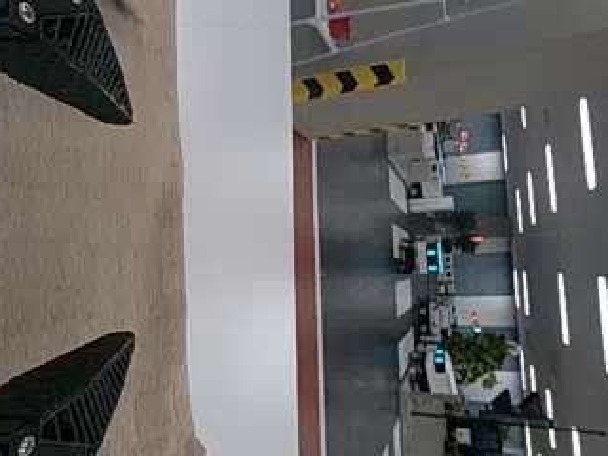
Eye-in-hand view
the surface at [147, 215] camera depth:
1 ft.
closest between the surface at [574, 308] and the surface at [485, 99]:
The surface at [485, 99].
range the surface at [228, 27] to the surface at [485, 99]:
8 ft.
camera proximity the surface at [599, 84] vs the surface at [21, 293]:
The surface at [21, 293].
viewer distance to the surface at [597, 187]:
18 ft.
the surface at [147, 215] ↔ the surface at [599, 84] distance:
9 ft.
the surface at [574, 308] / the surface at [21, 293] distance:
26 ft.
